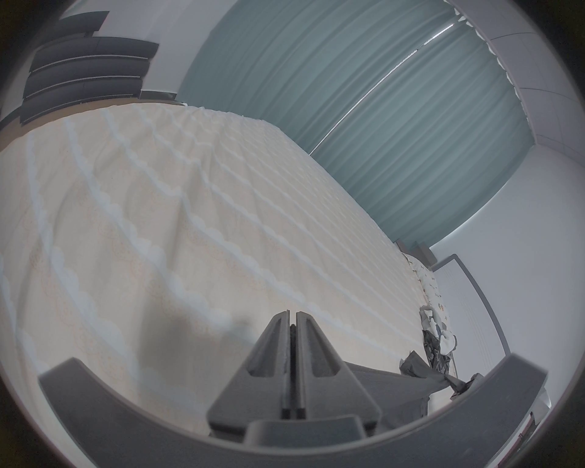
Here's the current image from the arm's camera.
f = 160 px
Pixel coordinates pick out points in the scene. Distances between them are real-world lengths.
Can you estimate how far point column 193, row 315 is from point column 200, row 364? 0.04 m
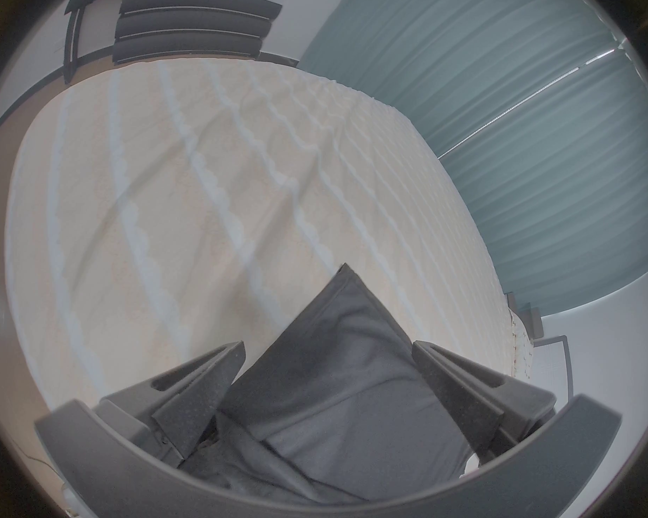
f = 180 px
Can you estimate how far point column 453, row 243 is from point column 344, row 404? 0.52 m
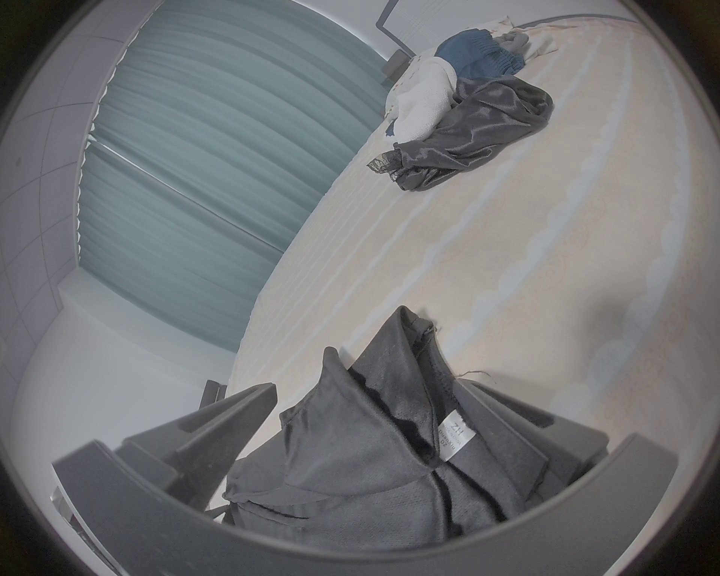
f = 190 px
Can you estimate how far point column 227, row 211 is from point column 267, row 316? 1.14 m
